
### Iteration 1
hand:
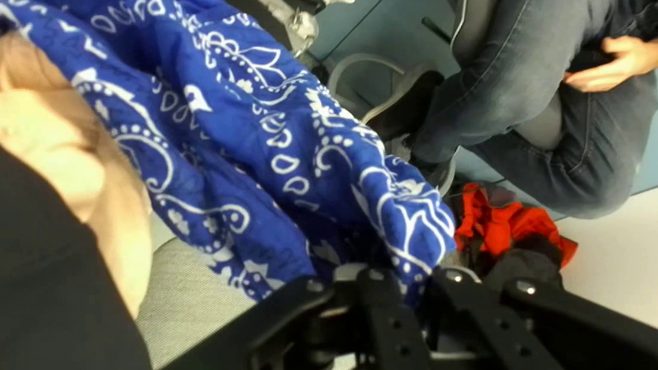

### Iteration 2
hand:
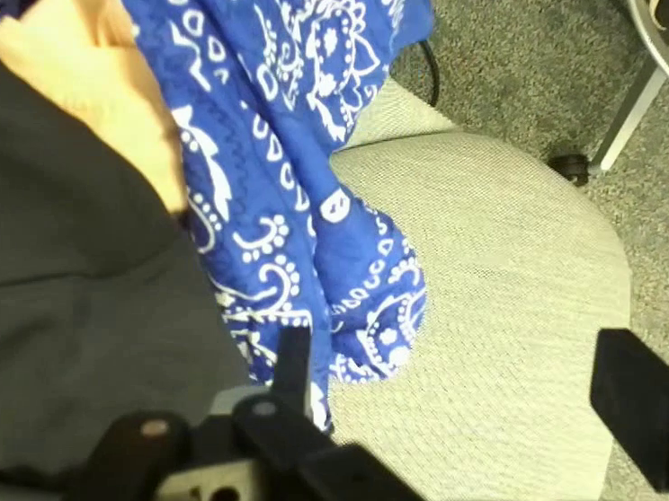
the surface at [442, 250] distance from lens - 0.629 meters
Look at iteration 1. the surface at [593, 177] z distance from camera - 0.810 meters
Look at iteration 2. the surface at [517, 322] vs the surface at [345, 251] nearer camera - The surface at [345, 251]
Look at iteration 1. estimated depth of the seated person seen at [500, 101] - 0.779 meters
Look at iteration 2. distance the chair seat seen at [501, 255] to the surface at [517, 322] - 0.068 meters
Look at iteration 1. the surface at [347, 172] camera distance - 0.146 meters
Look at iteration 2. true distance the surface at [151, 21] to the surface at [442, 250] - 0.464 meters
